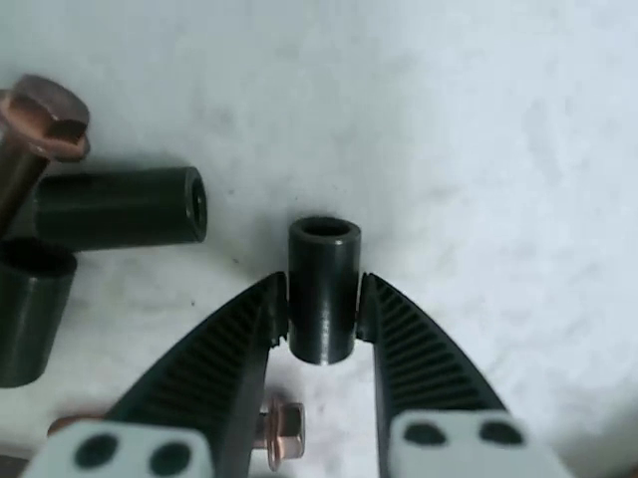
[request] In this picture, how far from the camera is the black sleeve at (325,249) (cm)? No need to be exact. Just the number.
[reply] 12
[request] How far is the black sleeve at (325,249) to the point at (218,322) (cm)? No need to be exact. Just the number.
[reply] 3
[request] How far away does the point at (462,136) sit from the point where this was shot (cm)? No need to be exact. Just the number.
[reply] 13
